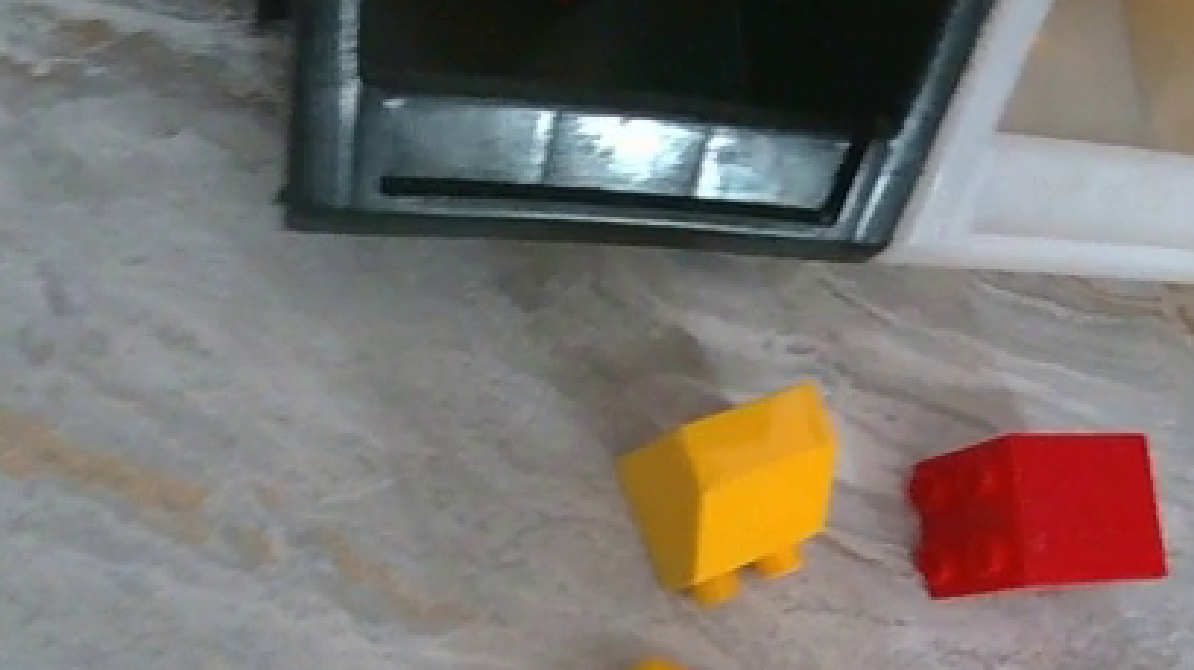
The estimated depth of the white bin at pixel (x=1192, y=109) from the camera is 29.3 cm.
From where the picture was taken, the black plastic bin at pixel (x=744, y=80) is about 26.1 cm away.
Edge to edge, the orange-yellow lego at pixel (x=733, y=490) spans 4.0 cm.
